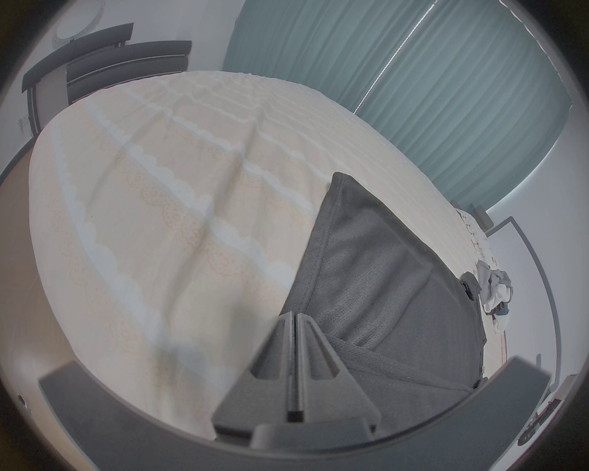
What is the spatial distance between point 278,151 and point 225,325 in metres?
0.197

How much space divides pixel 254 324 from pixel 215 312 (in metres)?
0.024

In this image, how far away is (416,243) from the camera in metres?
0.203

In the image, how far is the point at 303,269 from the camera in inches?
4.73

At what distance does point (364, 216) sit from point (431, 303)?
16.0 centimetres

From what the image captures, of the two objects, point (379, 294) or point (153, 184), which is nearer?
point (153, 184)

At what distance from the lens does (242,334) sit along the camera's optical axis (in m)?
0.082

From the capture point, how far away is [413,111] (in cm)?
91.7

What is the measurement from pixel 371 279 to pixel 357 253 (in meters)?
0.029

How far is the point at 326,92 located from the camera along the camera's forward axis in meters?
1.116

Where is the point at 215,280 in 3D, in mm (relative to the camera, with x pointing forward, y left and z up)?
(91, 48, -28)

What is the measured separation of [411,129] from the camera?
1.022 meters

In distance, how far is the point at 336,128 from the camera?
1.305 ft

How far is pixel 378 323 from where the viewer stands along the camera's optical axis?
0.118 m

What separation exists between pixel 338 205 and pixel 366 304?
0.329 feet

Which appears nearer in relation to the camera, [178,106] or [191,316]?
[191,316]

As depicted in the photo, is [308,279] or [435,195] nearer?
[308,279]

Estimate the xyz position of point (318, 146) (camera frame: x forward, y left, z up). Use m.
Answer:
(0.252, -0.045, 0.155)

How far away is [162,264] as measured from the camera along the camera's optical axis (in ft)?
0.262

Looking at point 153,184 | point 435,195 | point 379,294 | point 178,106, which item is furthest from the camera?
point 435,195

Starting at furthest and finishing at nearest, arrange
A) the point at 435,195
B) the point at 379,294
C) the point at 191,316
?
the point at 435,195
the point at 379,294
the point at 191,316

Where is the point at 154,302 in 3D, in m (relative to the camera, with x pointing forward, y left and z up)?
(0.068, 0.078, -0.038)
